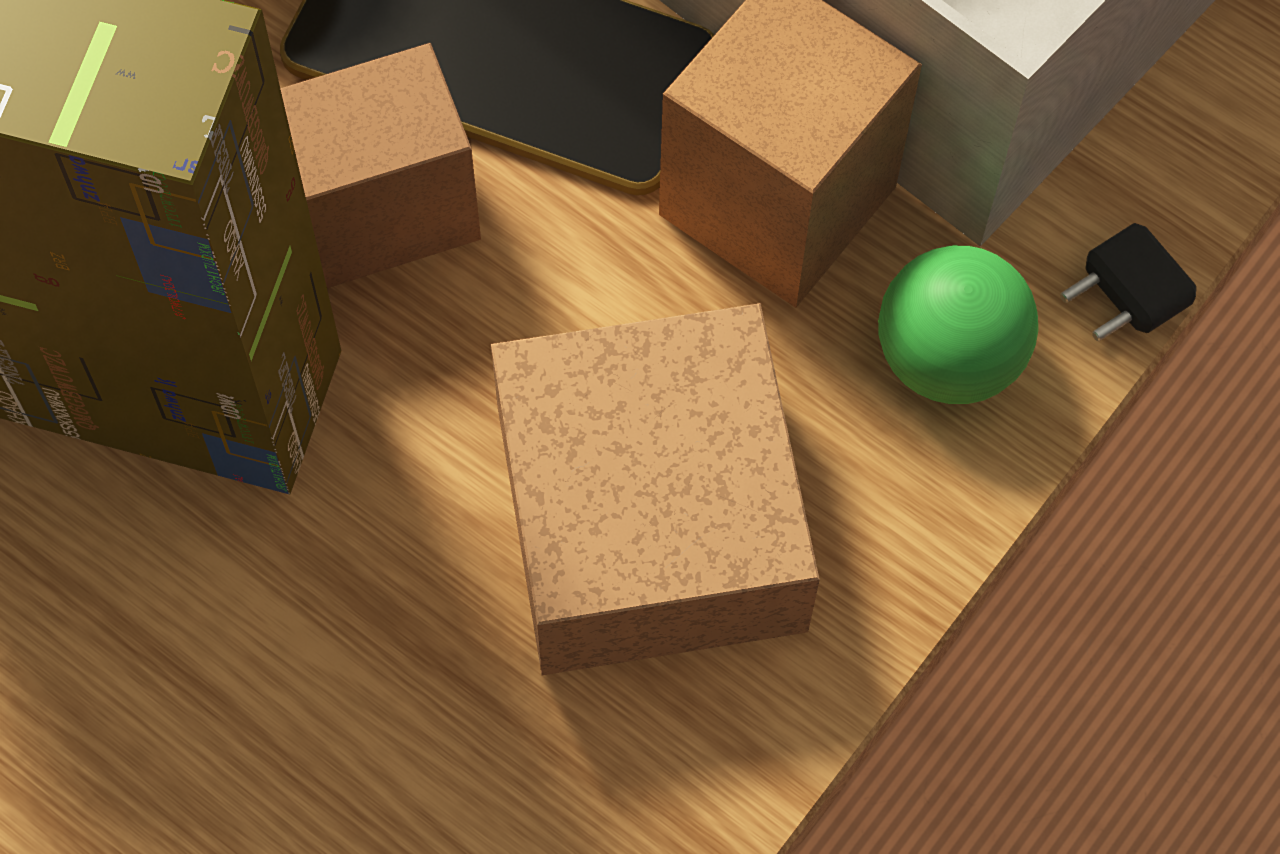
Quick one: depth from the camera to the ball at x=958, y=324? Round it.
34 inches.
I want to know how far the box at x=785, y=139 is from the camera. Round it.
Roughly 34 inches from the viewpoint.
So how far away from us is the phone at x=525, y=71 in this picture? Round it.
The phone at x=525, y=71 sits about 38 inches away.
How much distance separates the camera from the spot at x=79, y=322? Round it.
32 inches or so.
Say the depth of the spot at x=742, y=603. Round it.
Its depth is about 33 inches.
